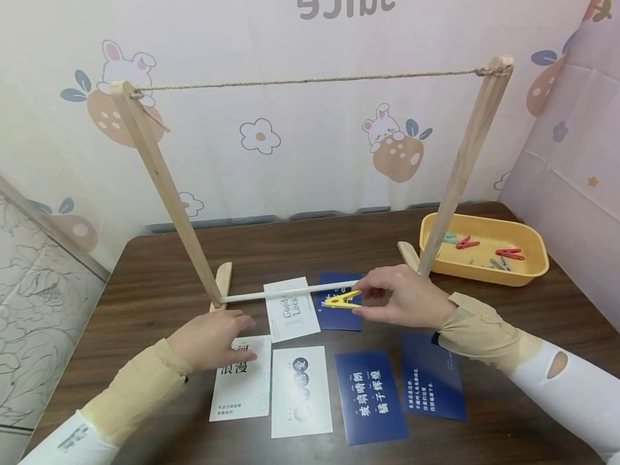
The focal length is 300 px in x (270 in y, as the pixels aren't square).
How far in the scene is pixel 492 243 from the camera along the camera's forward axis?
68.7cm

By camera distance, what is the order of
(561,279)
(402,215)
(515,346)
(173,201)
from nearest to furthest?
(515,346) < (173,201) < (561,279) < (402,215)

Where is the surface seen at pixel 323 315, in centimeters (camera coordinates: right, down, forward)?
(2.7, 18.2, 59.1)

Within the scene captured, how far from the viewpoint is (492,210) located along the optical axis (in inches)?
32.49

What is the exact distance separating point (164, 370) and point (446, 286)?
1.745 ft

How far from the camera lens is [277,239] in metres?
0.76

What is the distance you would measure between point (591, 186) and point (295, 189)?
23.06 inches

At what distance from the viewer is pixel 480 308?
1.179 feet

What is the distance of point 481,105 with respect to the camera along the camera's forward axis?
0.33 meters

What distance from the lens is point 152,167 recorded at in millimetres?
361

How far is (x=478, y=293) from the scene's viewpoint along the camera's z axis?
59.8cm

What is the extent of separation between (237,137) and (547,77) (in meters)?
0.61

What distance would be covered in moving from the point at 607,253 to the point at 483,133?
0.40m

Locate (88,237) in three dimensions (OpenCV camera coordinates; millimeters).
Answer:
(-458, 11, 648)

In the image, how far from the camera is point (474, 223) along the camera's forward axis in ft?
2.31

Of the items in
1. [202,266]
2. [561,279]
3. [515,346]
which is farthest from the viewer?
[561,279]

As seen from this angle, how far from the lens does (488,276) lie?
24.23 inches

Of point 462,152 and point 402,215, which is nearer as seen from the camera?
point 462,152

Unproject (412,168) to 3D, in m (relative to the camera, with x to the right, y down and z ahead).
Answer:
(0.247, -0.172, 0.712)

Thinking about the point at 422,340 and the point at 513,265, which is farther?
the point at 513,265

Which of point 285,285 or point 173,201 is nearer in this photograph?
point 173,201

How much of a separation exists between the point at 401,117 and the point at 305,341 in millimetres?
543

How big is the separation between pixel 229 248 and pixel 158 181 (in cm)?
38.9
